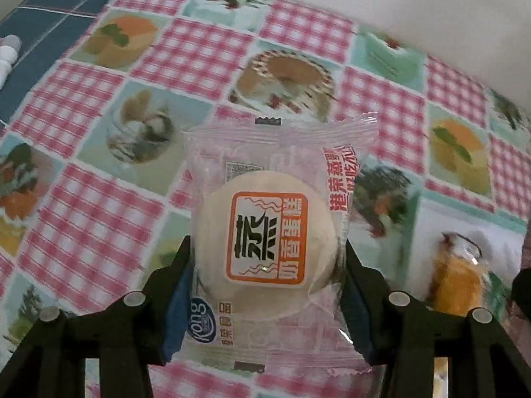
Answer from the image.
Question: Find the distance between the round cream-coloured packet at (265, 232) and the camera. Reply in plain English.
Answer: In camera coordinates, the round cream-coloured packet at (265, 232) has a depth of 91 mm.

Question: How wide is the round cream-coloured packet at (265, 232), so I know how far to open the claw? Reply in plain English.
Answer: The true width of the round cream-coloured packet at (265, 232) is 47 mm.

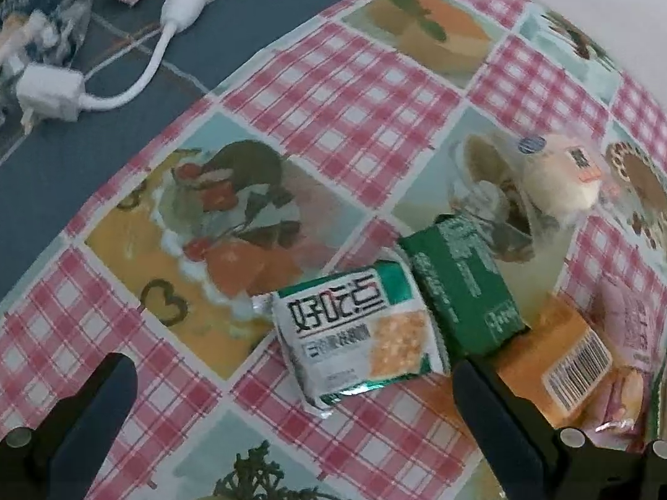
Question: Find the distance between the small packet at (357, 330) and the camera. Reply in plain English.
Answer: In camera coordinates, the small packet at (357, 330) has a depth of 158 mm.

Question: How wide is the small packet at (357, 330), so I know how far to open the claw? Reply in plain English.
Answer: The true width of the small packet at (357, 330) is 67 mm.

